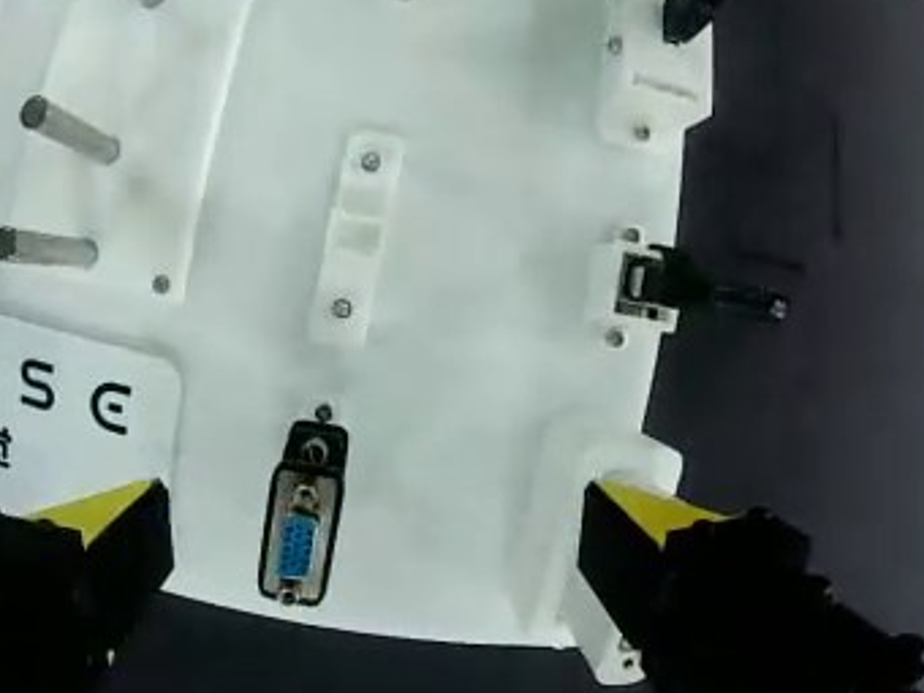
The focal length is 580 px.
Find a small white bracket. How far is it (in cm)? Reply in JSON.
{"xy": [368, 172], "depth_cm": 15.7}
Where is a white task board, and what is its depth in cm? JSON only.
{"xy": [303, 42], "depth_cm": 15.8}
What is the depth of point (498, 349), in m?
0.161
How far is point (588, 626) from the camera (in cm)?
11.5
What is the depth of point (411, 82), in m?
0.160
